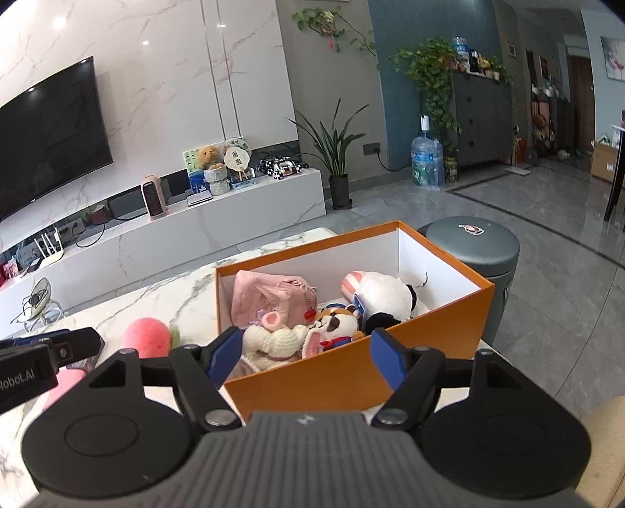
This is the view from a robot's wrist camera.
Range to the surface at (x=350, y=66)? A rough figure will do.
1.8 metres
Please report the distance between the lens and the pink fluffy ball at (x=147, y=336). A rough figure will do.
0.4 metres
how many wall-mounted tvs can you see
Just one.
At what distance from the camera does the grey round stool at (x=475, y=249) appear? A rough figure will do.
0.6 metres
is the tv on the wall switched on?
No, its screen is dark.
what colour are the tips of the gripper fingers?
The fingertips are blue.
